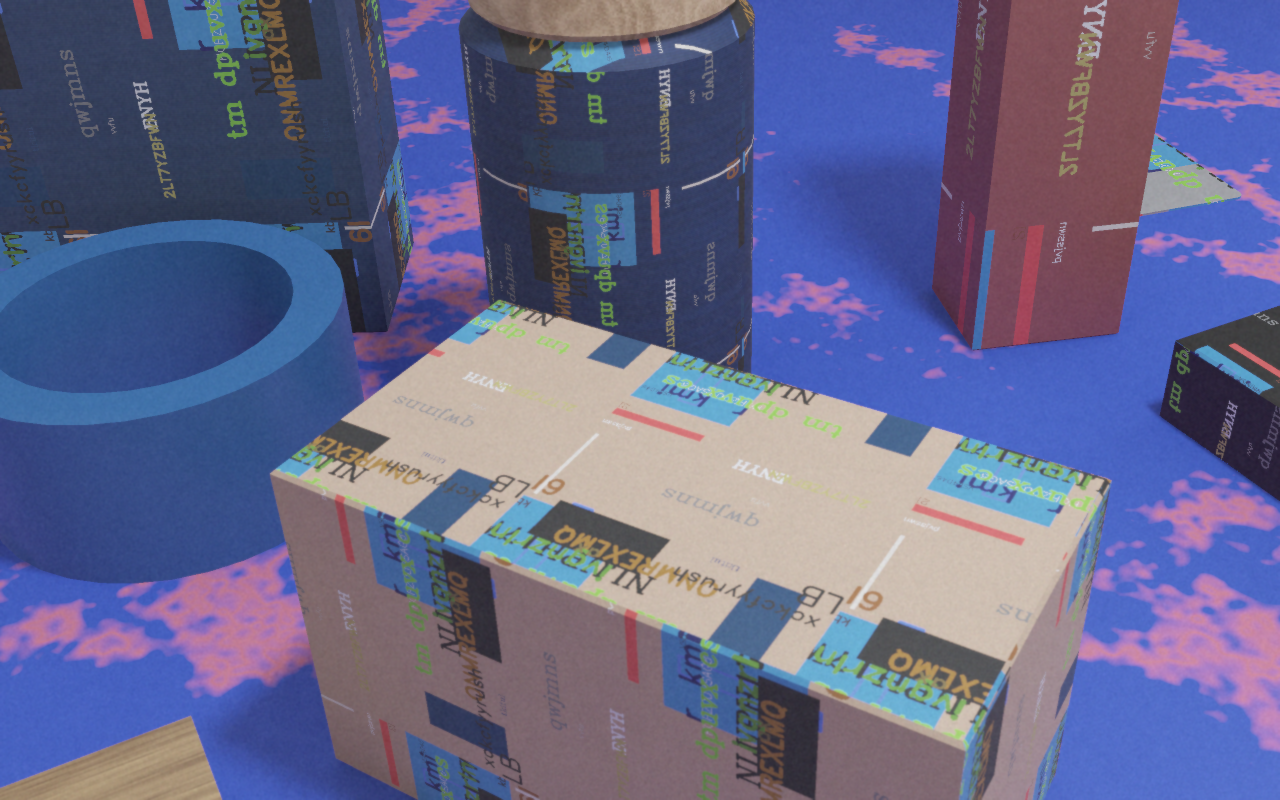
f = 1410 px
Query: For this image, determine the depth of the box @ x=679, y=583.
Result: 22.6 cm
Query: Report the point-to-point distance between the box @ x=679, y=583 and pixel x=212, y=329.
Result: 23.2 cm
Query: how far apart pixel x=568, y=758 and pixel x=545, y=614
Result: 3.4 cm
Query: Say how much deeper pixel x=535, y=334 sits than pixel x=568, y=758.
Result: 4.0 cm
Query: Looking at this photo, what's the depth of pixel x=396, y=242?
Result: 45.9 cm
Query: Of pixel x=545, y=614 and pixel x=212, y=329, which is a longer way from the camera?
Result: pixel x=212, y=329
Query: At what distance from the camera does pixel x=428, y=775 appear?
Result: 28.1 cm
Query: Measure the straight-line distance from pixel x=428, y=775 to pixel x=535, y=334.
Result: 9.1 cm
